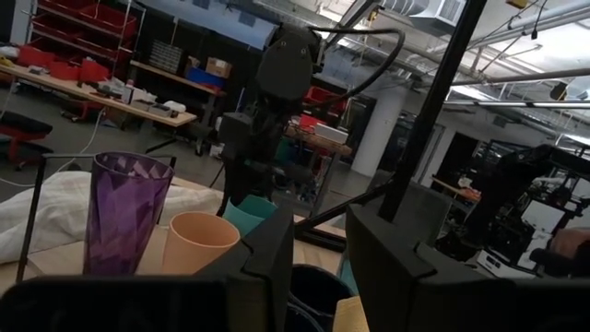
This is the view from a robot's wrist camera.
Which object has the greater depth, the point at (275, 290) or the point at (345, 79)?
The point at (345, 79)
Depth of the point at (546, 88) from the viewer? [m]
4.68 metres
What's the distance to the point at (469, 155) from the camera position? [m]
5.51 metres
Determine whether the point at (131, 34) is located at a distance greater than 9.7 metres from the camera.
No
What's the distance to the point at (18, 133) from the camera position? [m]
2.49 metres
